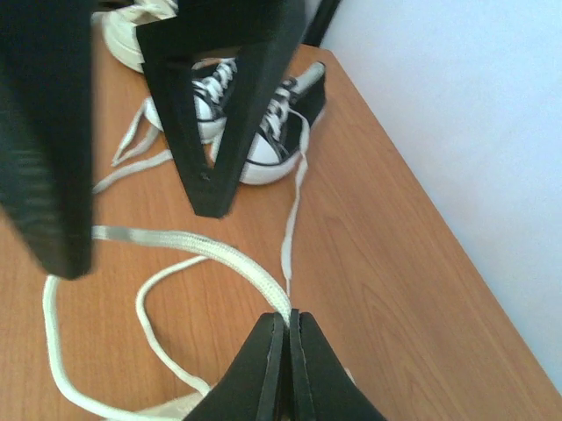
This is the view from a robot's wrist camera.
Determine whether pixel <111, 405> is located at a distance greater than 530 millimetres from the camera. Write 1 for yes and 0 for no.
0
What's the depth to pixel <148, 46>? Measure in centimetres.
12.9 centimetres
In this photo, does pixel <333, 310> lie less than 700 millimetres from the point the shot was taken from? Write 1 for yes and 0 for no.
1
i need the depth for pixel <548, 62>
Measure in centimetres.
38.6 centimetres
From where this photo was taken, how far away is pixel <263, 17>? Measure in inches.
4.2 inches
